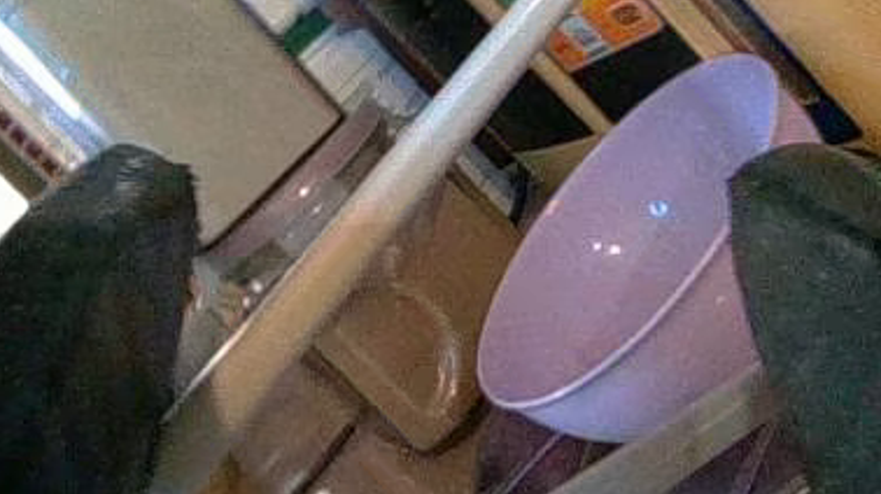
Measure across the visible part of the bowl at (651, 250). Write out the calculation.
Actual size ≈ 13.7 cm
Opposite edges: (589, 438), (716, 58)
Size in pixels = √((716 − 589)² + (438 − 58)²) = 401 px
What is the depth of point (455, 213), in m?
0.44
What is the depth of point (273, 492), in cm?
58.3
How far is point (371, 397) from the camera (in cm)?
42.9
